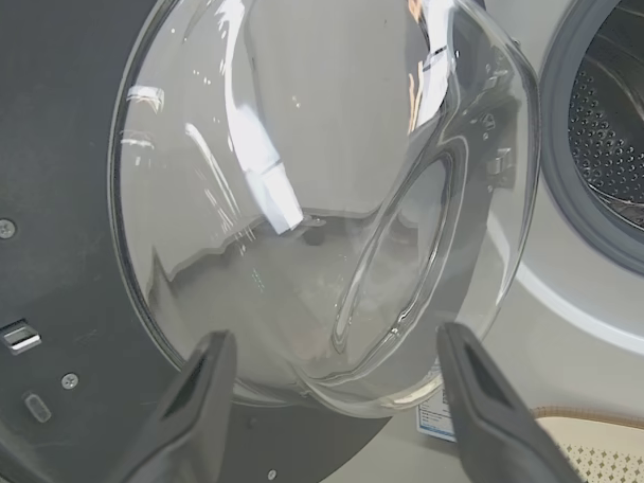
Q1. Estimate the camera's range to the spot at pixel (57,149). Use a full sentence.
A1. The spot at pixel (57,149) sits 209 mm from the camera.

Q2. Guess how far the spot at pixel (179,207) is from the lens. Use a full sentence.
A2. The spot at pixel (179,207) is at a depth of 234 mm.

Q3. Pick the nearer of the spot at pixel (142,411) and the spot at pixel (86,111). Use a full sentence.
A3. Looking at the spot at pixel (142,411) and the spot at pixel (86,111), what sits nearer the lens is the spot at pixel (86,111).

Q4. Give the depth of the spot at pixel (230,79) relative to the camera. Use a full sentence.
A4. The z-distance from the camera to the spot at pixel (230,79) is 231 mm.

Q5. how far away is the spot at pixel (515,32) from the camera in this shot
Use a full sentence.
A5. The distance from the camera to the spot at pixel (515,32) comes out to 480 mm.

